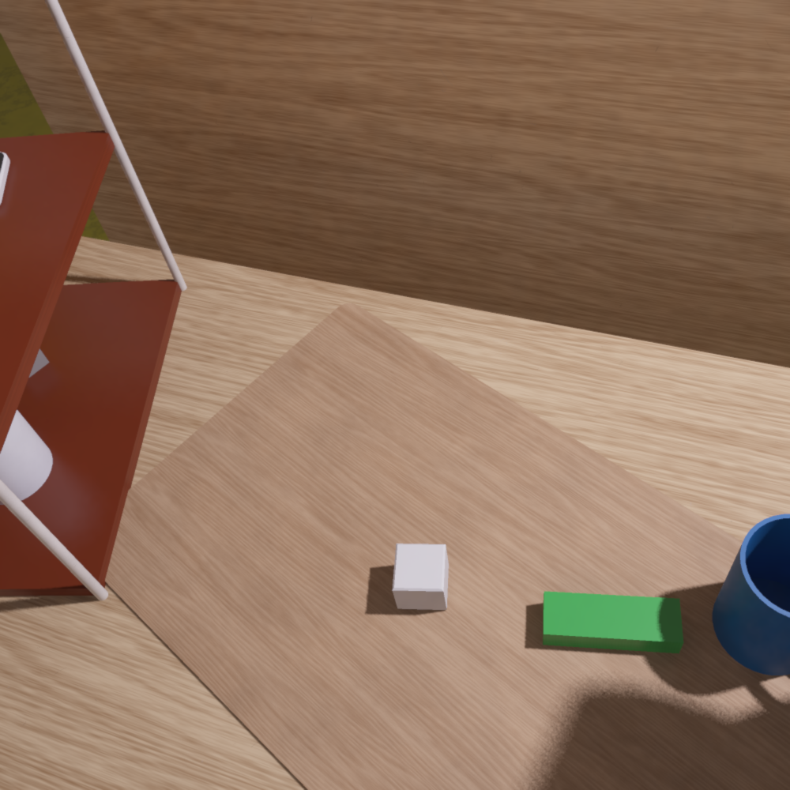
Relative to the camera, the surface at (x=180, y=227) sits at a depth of 117.0 centimeters.
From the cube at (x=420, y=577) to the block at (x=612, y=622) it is 14.0 centimeters.
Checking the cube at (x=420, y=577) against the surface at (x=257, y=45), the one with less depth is the cube at (x=420, y=577).
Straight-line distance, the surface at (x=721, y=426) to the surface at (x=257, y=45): 59.2 centimeters.
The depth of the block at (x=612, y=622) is 60.7 centimeters.
